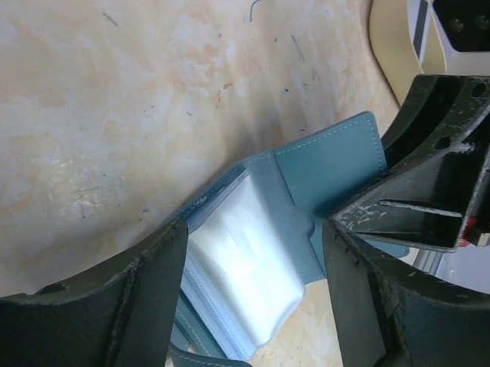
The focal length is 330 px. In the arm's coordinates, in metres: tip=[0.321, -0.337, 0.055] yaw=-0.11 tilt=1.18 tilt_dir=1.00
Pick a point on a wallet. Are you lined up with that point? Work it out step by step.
Wallet: pixel (256, 215)
Spot straight below the gripper: (209, 225)
Offset right in the picture ~ 0.032 m
Offset up in the picture ~ 0.006 m
Picture right, in the arm's axes = (cos(yaw), sin(yaw)) = (cos(-0.11), sin(-0.11)) = (0.994, -0.110)
Picture up, in the arm's axes = (-sin(yaw), cos(yaw)) = (0.110, 0.994)
Move = offset right * picture right + offset up * picture up = 0.032 * (0.994, -0.110) + 0.006 * (0.110, 0.994) = (0.032, 0.002) m
New position = tip + move = (0.321, -0.337) + (0.032, 0.002) = (0.353, -0.335) m
Distance to move = sqrt(0.032**2 + 0.002**2) = 0.032 m
Lined up (within 0.02 m)? 0.032 >= 0.02, so no
